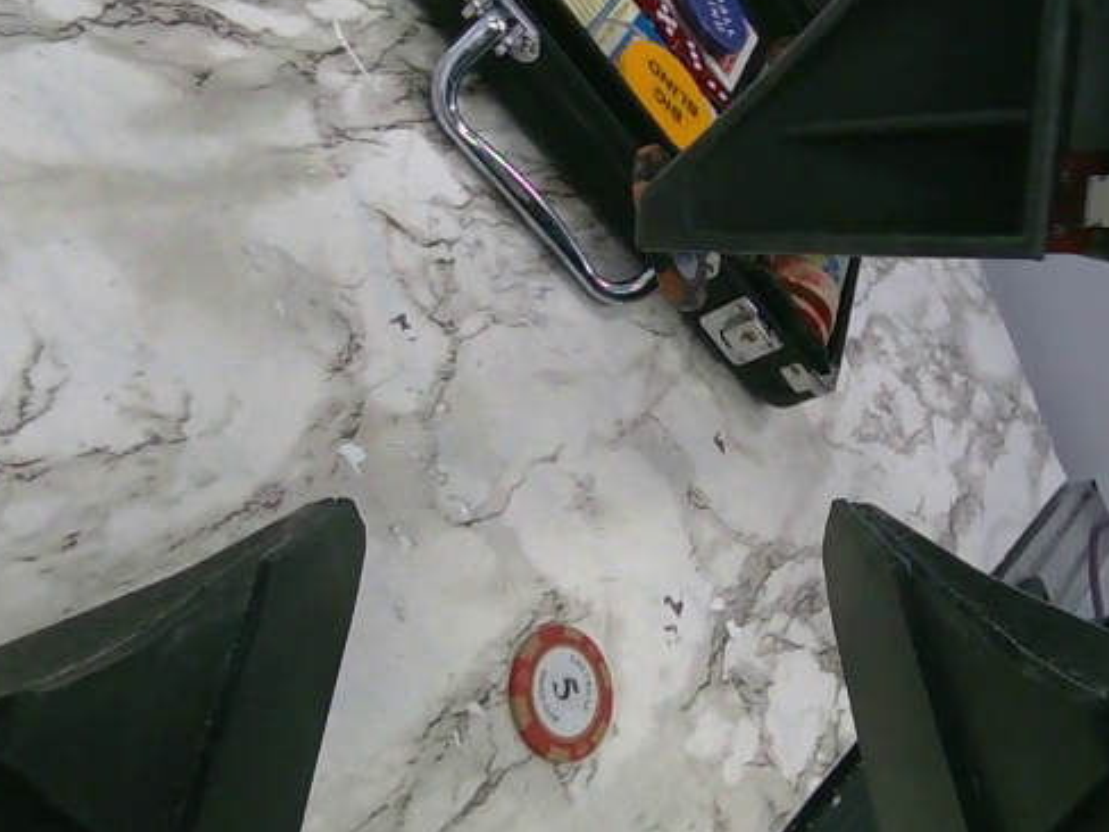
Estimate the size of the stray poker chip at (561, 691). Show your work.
Actual span ~ 4.0 cm
Edge pixels: (561, 624), (561, 762)
Apparent span = 762 - 624 = 138 px
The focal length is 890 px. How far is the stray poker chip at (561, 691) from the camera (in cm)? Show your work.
Depth = focal length * actual span / apparent span = 890 * 4.0 / 138 = 25.8 cm
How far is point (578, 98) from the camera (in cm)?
31.6
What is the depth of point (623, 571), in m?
0.305
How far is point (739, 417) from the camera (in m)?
0.389
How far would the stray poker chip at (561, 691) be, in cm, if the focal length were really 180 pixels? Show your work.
Depth = focal length * actual span / apparent span = 180 * 4.0 / 138 = 5.2 cm
